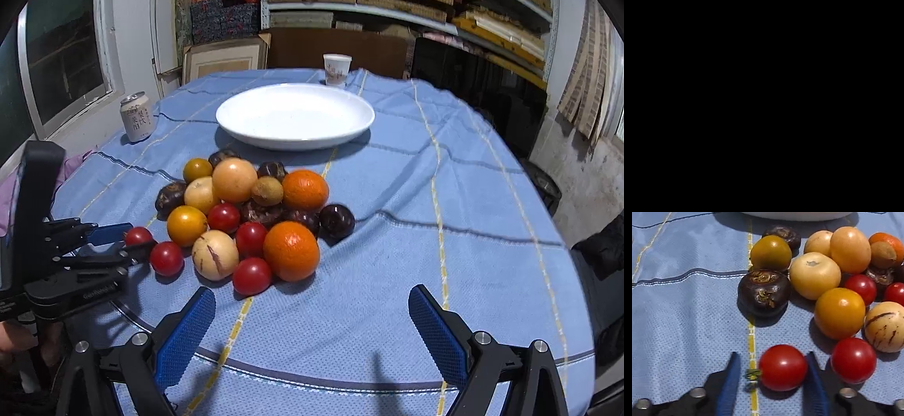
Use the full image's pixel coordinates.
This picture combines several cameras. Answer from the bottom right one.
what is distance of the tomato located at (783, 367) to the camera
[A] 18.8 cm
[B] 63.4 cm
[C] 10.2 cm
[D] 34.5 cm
C
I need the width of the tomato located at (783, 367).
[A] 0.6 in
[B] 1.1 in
B
